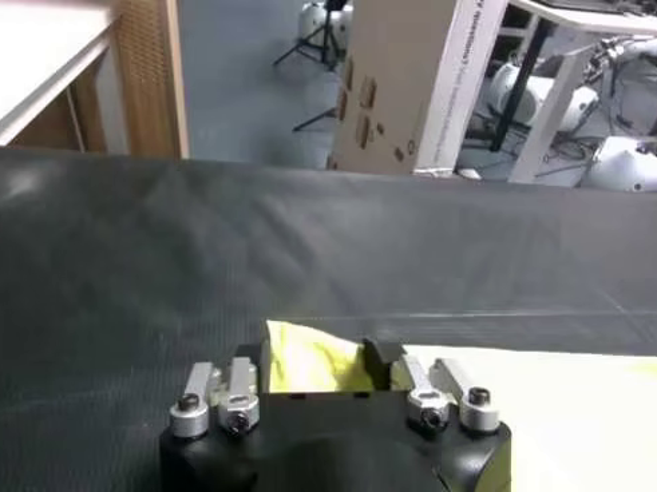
the shirt near (309, 368) depth (from camera) (metres):
0.227
far object the spot at pixel (357, 344) vs the spot at pixel (245, 139):
spot at pixel (245, 139)
viewer distance to the spot at pixel (194, 310) (metres):
0.240
